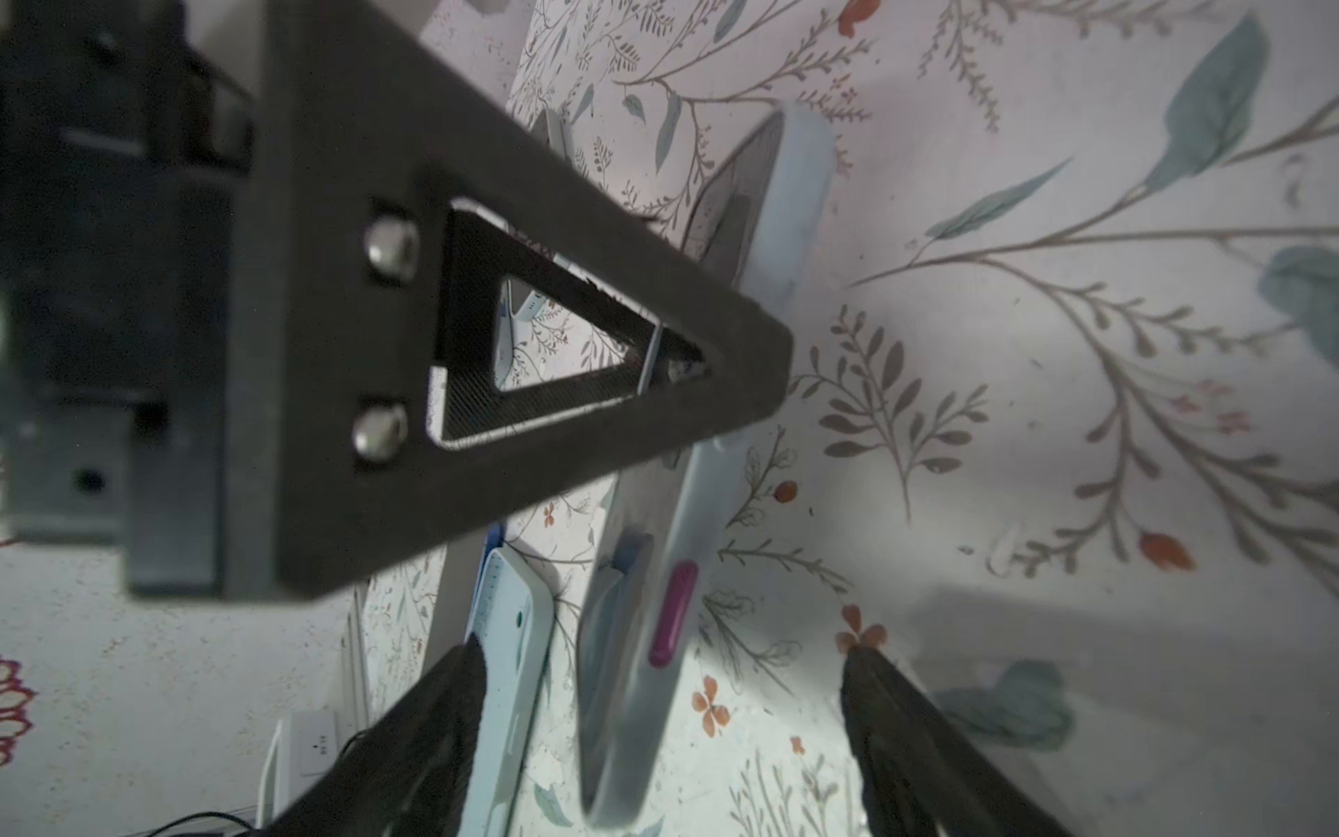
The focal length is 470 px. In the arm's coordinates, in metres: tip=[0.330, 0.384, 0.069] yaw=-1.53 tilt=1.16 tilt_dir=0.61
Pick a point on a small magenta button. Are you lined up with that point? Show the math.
Small magenta button: pixel (671, 616)
Where the gripper would land if it went straight down: (800, 662)
Error right in the picture ≈ 0.011 m (measured parallel to the ground, though from here the point appears left of the landing spot)
Error up in the picture ≈ 0.010 m
Picture right, in the arm's axes = (cos(yaw), sin(yaw)) = (cos(-1.53), sin(-1.53)) = (0.041, -0.999)
Picture up, in the arm's axes = (-sin(yaw), cos(yaw)) = (0.999, 0.041)
Move = error right × picture right + error up × picture up = 0.011 × (0.041, -0.999) + 0.010 × (0.999, 0.041) = (0.010, -0.011) m
New position = tip + move = (0.330, 0.384) + (0.010, -0.011) = (0.340, 0.373) m
Length of the move = √(0.010² + (-0.011)²) = 0.015 m
Lined up (within 0.02 m)? 0.015 < 0.02, so yes
